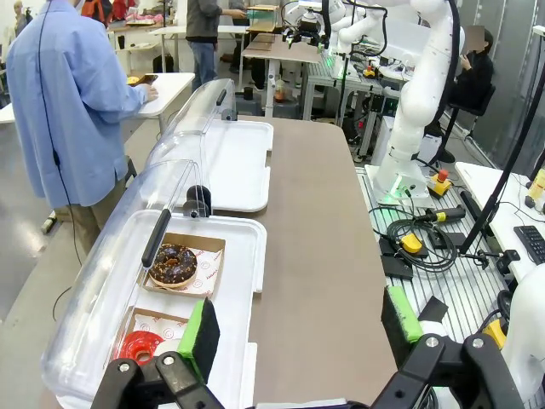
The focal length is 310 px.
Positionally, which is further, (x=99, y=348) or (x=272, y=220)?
(x=272, y=220)

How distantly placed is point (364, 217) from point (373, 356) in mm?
356

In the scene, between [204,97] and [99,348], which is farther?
[204,97]

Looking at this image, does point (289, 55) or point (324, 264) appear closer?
point (324, 264)

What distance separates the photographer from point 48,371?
10.93 inches

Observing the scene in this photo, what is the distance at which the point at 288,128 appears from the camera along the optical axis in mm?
1053

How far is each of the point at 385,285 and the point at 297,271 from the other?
18.2 cm

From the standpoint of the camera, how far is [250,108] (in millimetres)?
2963

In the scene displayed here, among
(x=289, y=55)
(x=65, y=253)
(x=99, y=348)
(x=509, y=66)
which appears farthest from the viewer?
(x=509, y=66)

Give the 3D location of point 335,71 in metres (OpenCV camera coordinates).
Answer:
(0.543, -1.176, 2.423)

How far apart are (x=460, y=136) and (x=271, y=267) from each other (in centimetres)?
396.3

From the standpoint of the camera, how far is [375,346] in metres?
0.48

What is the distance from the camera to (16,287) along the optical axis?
4.372ft

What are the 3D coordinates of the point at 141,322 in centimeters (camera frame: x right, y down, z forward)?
(-21.2, 18.4, 45.0)

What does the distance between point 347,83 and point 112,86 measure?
194.8 centimetres

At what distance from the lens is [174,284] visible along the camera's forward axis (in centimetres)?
50.2

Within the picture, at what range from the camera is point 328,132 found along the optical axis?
3.490 feet

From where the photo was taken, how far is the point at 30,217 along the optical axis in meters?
1.76

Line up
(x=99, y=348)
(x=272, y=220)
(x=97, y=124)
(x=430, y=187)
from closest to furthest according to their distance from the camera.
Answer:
(x=99, y=348), (x=272, y=220), (x=97, y=124), (x=430, y=187)

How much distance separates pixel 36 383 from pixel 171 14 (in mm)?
3765

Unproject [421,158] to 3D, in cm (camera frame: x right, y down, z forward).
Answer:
(127.0, -42.6, 239.2)

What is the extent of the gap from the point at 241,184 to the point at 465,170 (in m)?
0.99

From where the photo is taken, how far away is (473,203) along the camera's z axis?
1.07 m
